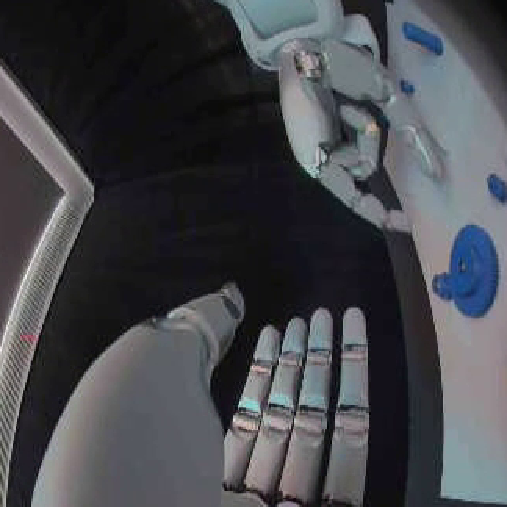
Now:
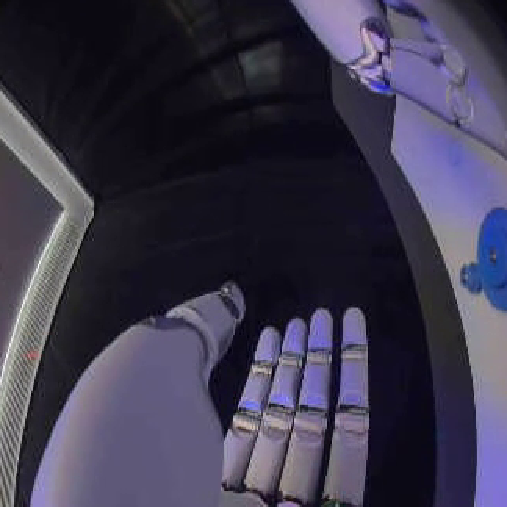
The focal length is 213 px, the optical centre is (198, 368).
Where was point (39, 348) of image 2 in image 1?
[37, 331]
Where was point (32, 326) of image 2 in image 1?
[29, 308]
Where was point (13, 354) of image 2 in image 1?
[10, 336]
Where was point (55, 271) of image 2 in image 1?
[54, 255]
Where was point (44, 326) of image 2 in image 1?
[42, 309]
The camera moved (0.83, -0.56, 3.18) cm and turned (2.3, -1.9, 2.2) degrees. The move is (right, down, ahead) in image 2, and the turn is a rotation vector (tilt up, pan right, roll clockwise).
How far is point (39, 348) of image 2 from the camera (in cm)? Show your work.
Match in image 1: (37, 331)
Lens distortion: too large to triangulate
Estimated depth ≈ 111.7 cm
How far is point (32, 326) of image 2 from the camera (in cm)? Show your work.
Match in image 1: (29, 308)
Lens distortion: too large to triangulate
Estimated depth ≈ 108.4 cm
